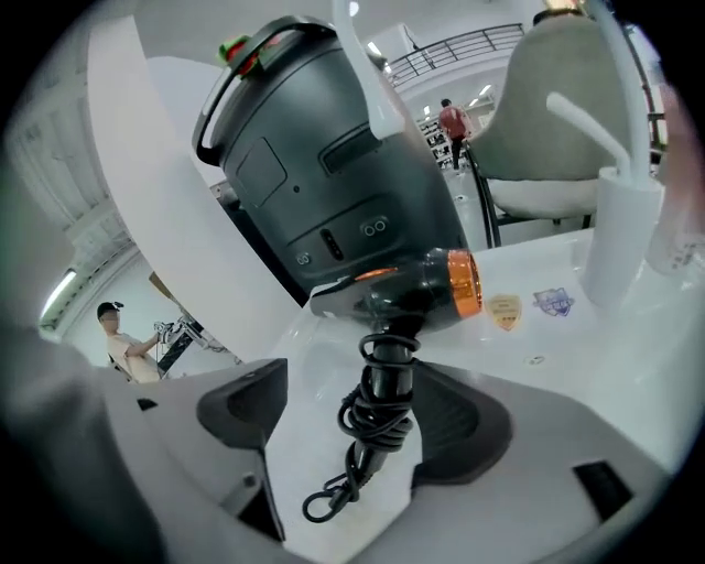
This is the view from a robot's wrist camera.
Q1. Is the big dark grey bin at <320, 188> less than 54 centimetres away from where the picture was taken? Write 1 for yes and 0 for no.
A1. 1

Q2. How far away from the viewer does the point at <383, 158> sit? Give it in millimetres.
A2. Roughly 277 millimetres.

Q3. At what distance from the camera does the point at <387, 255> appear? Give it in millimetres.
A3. Roughly 397 millimetres.

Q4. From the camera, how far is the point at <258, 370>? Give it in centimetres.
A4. Roughly 6 centimetres.

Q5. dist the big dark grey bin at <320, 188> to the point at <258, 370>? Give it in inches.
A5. Roughly 15 inches.

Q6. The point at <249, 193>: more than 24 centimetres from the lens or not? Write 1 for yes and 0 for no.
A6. 1

